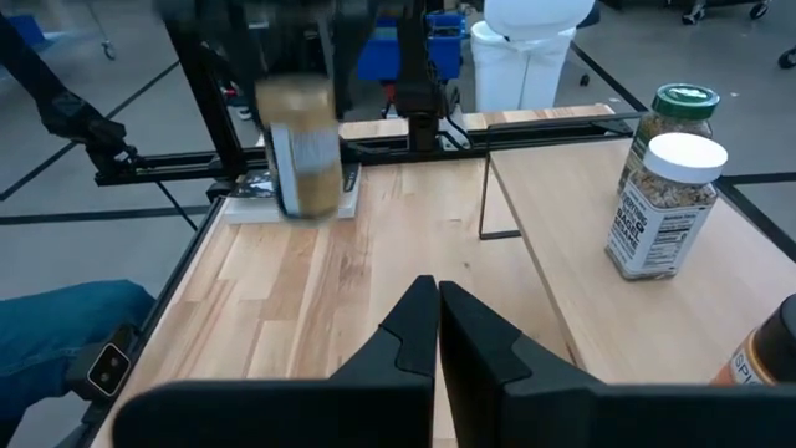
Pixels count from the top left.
The gap between the jaw tips and the black lid near (775, 337) is about 6.0 inches.
Measured from the fingertips, the white-lidded jar near (667, 198) is 9.2 inches away.
To be in line with the green-lidded jar near (687, 101), the fingertips should slide 8.5 inches to the right.
The gripper's remaining advance to be level with the green-lidded jar near (687, 101) is 9.3 inches.
The gap between the jaw tips and the tan-lidded jar near (296, 95) is about 8.9 inches.
In the wrist view, the vertical jog that puts the tool tip in line with the green-lidded jar near (687, 101) is 1.5 inches up.
